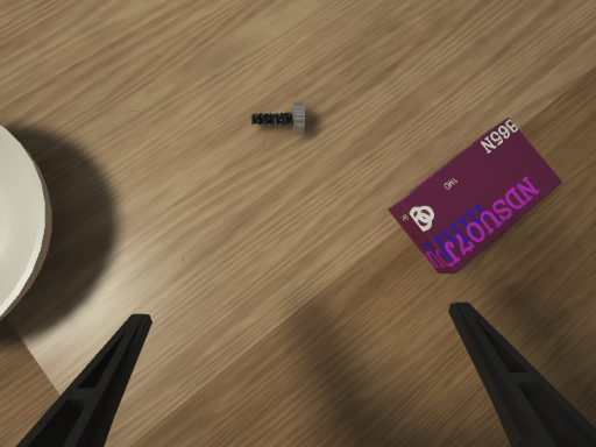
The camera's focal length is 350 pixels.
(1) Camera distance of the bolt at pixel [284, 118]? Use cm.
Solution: The bolt at pixel [284, 118] sits about 21.1 cm away.
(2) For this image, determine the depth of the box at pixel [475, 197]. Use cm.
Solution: That's 20.2 cm.
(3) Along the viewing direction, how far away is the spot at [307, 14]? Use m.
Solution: Somewhere near 0.237 m.
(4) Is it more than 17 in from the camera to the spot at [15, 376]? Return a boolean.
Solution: False
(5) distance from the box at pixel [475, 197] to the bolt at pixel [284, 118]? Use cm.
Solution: Looks like 12.2 cm.
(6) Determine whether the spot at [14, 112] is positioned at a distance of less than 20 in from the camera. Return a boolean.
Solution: True
